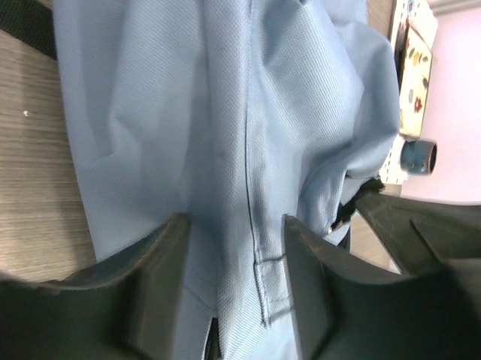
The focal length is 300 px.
fingertips—the blue fabric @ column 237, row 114 distance? No need to be exact.
Answer: Approx. 5 centimeters
